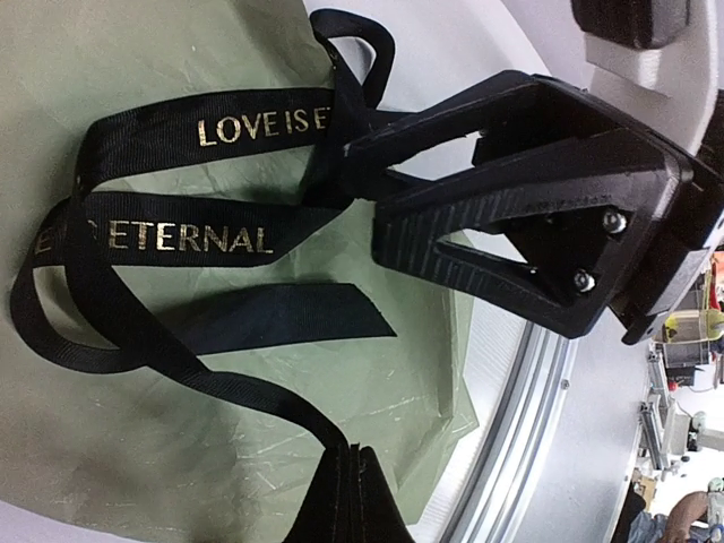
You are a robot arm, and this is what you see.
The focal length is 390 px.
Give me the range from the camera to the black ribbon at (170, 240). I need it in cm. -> approx. 12.0 centimeters
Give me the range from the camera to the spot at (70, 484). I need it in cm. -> approx. 9.7 centimeters
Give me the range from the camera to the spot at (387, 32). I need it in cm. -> approx. 23.8 centimeters
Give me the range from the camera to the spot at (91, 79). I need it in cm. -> approx. 8.9 centimeters
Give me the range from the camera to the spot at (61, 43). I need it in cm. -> approx. 7.8 centimeters
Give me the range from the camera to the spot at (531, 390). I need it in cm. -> approx. 31.3 centimeters
